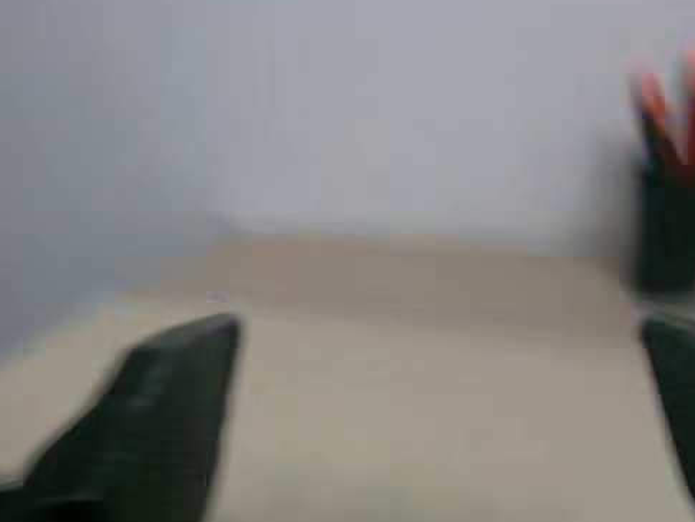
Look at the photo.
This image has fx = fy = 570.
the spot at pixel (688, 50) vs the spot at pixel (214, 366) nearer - The spot at pixel (214, 366).
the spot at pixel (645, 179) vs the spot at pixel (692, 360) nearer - The spot at pixel (692, 360).
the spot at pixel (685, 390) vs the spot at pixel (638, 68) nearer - The spot at pixel (685, 390).
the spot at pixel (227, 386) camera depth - 99mm.
